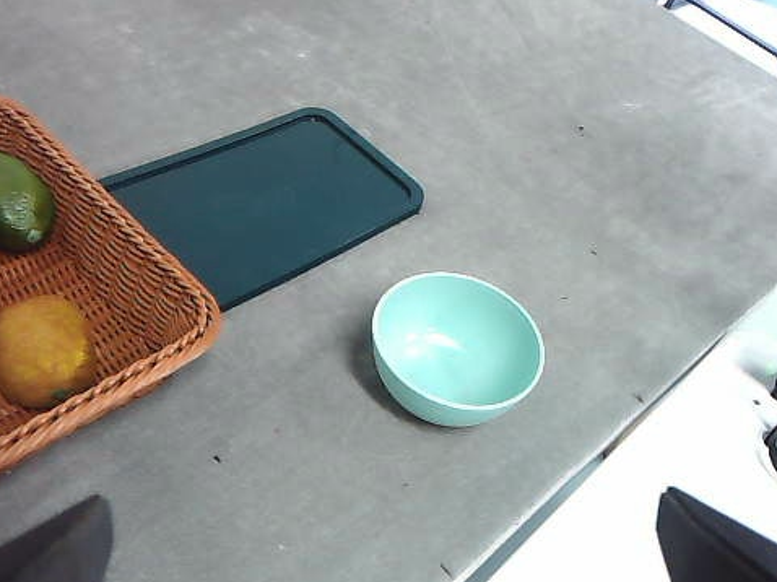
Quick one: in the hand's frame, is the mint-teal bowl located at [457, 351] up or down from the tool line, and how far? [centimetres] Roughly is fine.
Go 13 cm down.
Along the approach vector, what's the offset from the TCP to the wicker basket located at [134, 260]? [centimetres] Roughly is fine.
Around 37 cm forward.
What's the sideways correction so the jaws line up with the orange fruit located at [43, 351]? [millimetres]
Just about 200 mm left.
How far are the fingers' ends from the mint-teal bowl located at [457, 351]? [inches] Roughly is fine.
Approximately 17 in.
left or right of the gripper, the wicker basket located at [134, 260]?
Left!
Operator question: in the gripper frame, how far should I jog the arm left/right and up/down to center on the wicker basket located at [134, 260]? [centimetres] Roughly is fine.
Go 17 cm left and 6 cm down.
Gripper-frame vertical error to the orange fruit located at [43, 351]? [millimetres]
Shift 88 mm down.
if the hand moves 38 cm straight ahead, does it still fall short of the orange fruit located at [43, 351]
no
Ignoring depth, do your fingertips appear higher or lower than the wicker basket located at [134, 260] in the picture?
The fingertips are lower in the picture.
